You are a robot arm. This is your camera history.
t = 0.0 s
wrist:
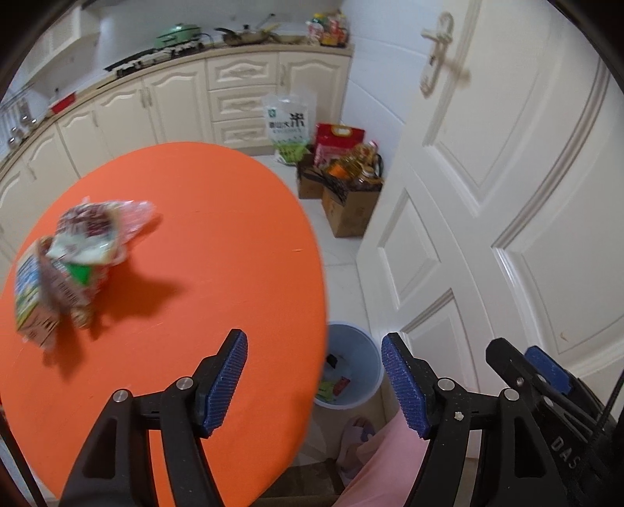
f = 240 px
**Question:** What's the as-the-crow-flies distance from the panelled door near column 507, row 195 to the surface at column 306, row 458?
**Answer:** approx. 927 millimetres

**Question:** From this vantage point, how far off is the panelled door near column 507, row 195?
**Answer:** approx. 283 millimetres

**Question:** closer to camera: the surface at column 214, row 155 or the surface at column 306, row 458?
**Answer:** the surface at column 214, row 155

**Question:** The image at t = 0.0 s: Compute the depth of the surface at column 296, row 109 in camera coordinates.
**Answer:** approx. 1191 millimetres

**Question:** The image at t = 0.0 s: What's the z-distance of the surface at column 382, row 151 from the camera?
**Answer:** approx. 928 millimetres

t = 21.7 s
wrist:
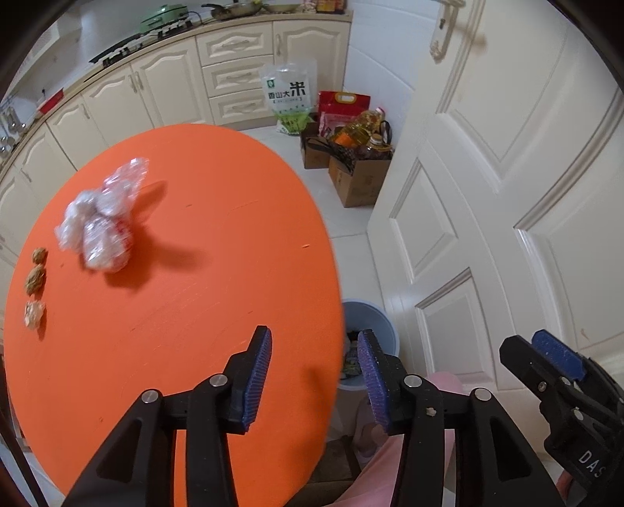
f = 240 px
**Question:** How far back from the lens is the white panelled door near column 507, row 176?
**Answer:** approx. 273 millimetres

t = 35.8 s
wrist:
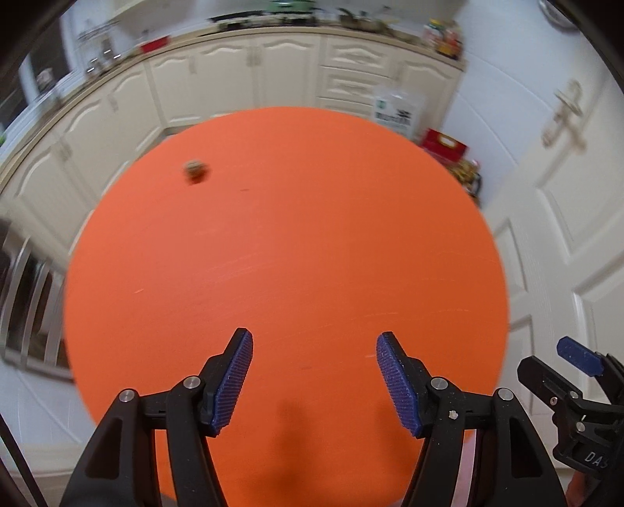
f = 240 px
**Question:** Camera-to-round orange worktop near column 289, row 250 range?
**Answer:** approx. 237 millimetres

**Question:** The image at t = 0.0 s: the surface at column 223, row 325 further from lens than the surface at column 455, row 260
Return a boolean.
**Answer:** false

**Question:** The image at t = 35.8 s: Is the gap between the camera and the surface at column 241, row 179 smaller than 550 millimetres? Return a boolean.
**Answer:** true

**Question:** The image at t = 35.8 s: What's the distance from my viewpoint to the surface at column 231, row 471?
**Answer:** approx. 139 millimetres

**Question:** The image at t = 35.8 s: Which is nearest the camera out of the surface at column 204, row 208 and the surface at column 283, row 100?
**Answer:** the surface at column 204, row 208

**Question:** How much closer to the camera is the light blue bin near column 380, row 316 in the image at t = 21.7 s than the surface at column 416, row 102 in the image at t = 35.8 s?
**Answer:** 401 millimetres

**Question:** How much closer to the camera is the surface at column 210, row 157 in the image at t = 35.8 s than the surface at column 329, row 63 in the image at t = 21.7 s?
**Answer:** 706 millimetres

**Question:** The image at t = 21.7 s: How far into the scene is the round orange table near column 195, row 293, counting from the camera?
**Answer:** approx. 188 millimetres

